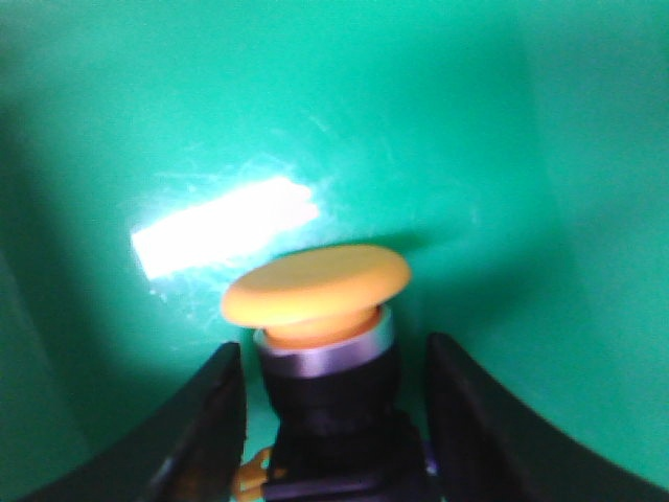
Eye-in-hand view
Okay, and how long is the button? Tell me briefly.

Maybe 38 mm.

